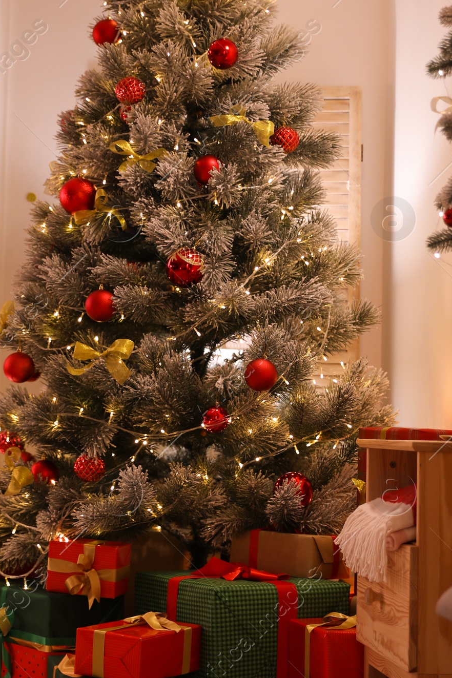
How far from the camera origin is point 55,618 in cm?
221

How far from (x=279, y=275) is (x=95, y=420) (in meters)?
0.64

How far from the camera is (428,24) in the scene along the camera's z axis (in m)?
3.01

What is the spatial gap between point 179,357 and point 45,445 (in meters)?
0.49

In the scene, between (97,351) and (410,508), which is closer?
(410,508)

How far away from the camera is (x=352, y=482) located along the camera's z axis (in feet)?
7.84

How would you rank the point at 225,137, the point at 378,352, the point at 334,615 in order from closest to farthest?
the point at 334,615
the point at 225,137
the point at 378,352

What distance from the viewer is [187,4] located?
2.56m

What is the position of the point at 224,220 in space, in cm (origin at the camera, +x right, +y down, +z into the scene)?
(0, -32, 247)

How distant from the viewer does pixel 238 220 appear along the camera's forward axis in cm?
246

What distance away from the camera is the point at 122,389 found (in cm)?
238

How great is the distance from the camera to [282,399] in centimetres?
252

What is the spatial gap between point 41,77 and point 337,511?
1.95 meters

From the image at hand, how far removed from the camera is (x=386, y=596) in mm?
1803

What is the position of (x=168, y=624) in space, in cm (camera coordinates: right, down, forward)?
(-13, 65, 204)

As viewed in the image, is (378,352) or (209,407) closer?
(209,407)

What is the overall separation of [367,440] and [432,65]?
2.58 ft

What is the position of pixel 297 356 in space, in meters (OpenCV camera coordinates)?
(0.19, 0.05, 2.39)

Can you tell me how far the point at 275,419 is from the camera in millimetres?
2419

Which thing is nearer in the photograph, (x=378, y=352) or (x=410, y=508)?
(x=410, y=508)

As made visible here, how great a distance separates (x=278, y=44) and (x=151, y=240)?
0.73m

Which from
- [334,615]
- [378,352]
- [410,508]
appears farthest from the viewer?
[378,352]

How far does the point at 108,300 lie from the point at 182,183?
0.36 metres
